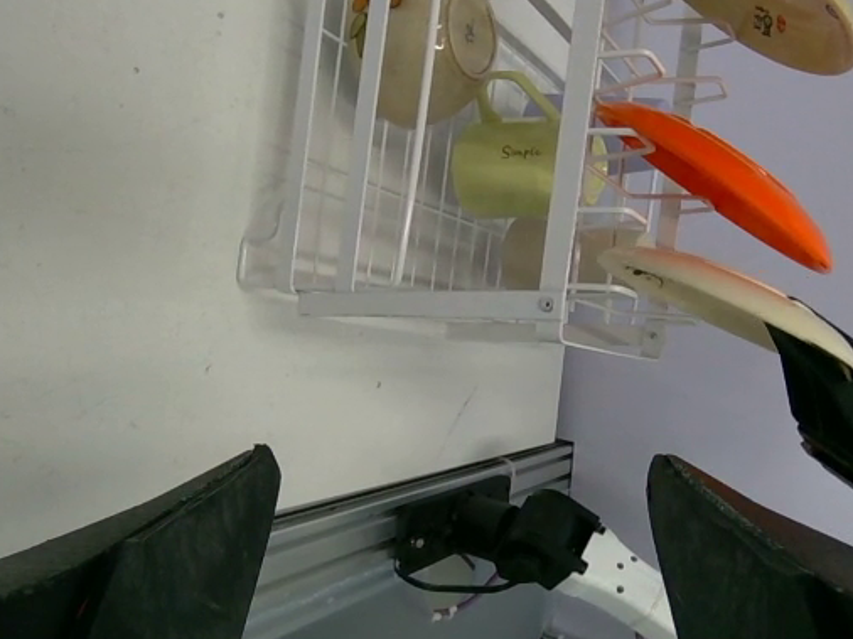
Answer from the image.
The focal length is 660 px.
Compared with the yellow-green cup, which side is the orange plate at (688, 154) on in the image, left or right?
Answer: right
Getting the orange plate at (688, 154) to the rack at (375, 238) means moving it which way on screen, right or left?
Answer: left
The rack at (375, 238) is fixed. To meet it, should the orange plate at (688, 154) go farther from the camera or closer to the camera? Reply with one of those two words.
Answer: farther
